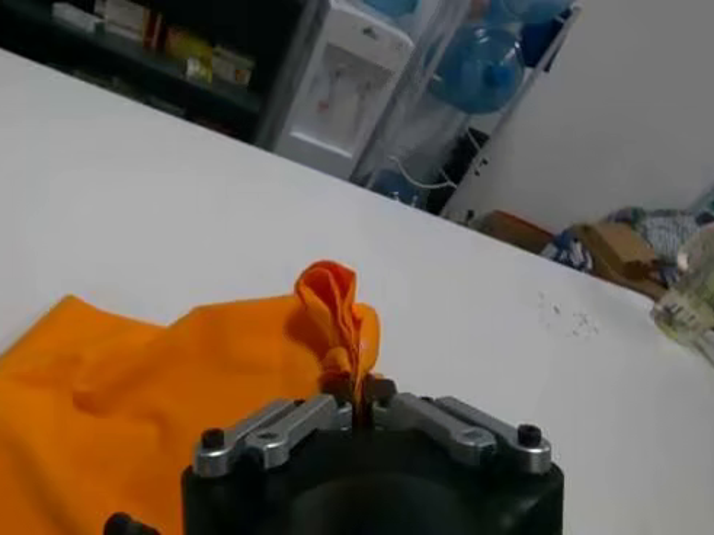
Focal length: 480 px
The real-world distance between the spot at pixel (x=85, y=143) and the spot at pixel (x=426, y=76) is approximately 137.9 cm.
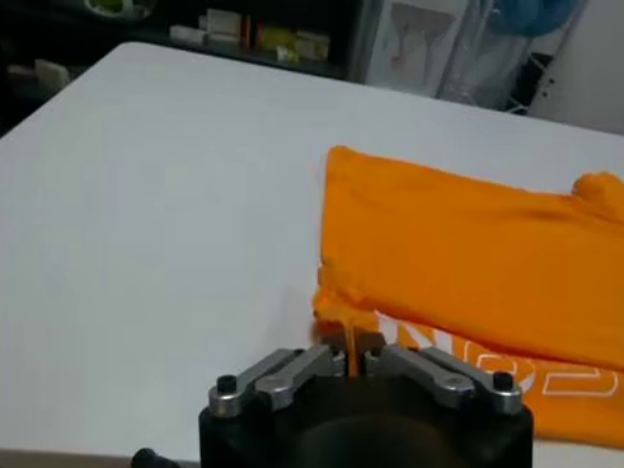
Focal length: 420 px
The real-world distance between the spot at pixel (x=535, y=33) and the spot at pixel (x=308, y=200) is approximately 151.7 cm.
